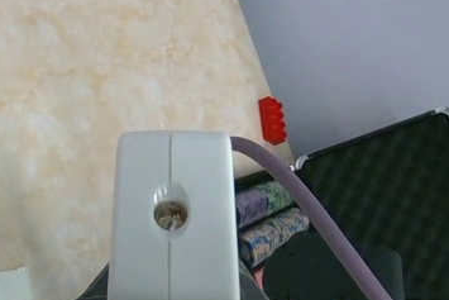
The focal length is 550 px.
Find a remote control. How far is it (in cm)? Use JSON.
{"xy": [173, 261], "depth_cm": 8.9}
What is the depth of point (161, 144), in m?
0.096
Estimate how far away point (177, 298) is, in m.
0.087
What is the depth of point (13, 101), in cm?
45.1
